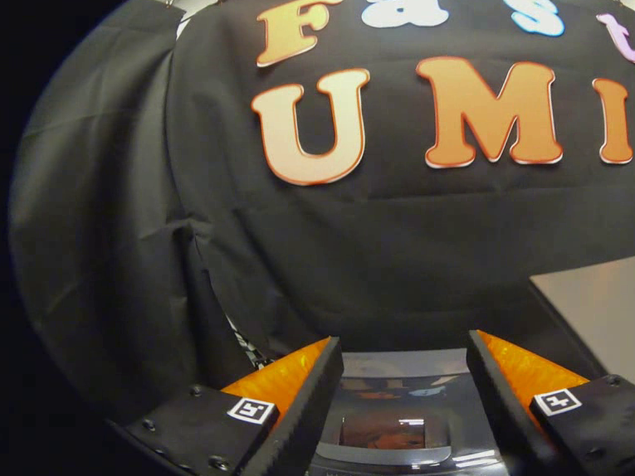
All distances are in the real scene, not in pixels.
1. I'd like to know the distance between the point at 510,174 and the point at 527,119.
17.2 cm or so.
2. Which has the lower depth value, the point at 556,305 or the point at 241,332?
The point at 556,305.
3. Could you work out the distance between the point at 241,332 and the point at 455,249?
roughly 75.3 cm
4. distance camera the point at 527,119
42.0 cm from the camera.
